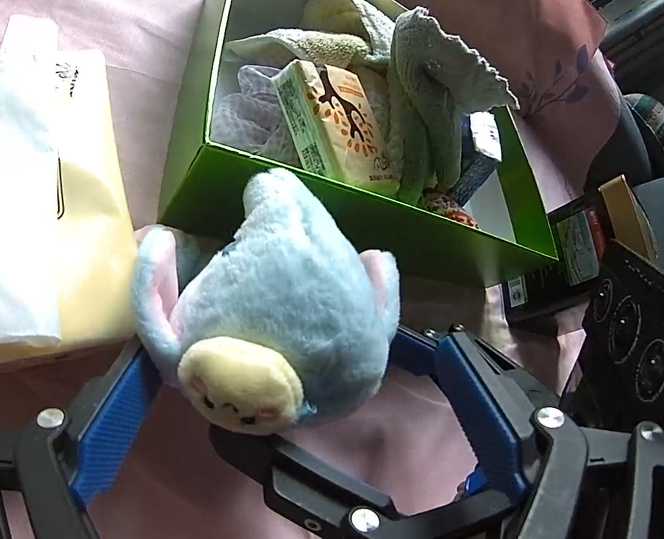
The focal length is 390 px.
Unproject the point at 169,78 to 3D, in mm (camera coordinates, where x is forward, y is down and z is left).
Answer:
(192, -109, 93)

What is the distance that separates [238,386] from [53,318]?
0.182 feet

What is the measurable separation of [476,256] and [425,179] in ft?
0.189

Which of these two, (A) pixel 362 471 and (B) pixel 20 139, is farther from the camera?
(A) pixel 362 471

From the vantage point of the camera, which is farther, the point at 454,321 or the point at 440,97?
the point at 454,321

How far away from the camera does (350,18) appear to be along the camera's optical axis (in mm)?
216

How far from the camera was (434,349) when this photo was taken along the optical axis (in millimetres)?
171

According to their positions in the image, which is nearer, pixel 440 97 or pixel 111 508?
pixel 111 508

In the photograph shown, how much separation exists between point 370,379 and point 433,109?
6.29 inches

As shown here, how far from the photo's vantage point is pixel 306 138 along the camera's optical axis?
175 millimetres

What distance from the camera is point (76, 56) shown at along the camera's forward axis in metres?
0.115

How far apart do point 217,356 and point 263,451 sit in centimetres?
3.0

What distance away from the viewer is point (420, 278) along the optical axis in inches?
10.47

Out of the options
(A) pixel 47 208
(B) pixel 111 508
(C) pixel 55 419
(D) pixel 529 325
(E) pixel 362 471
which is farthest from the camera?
(D) pixel 529 325

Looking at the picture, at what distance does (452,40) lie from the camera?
163mm

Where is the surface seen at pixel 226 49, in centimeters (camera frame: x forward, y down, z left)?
(22.0, -14.3, 6.8)

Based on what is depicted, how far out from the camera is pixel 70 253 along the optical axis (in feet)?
0.315

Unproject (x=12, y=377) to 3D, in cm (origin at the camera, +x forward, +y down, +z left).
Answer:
(10.7, 4.5, 11.8)

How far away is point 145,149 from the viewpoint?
0.565 ft

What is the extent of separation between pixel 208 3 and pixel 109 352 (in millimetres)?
210

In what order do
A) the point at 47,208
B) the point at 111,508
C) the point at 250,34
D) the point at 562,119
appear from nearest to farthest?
the point at 47,208 < the point at 111,508 < the point at 250,34 < the point at 562,119

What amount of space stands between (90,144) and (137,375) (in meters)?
0.080

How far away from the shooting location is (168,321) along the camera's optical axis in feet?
0.322
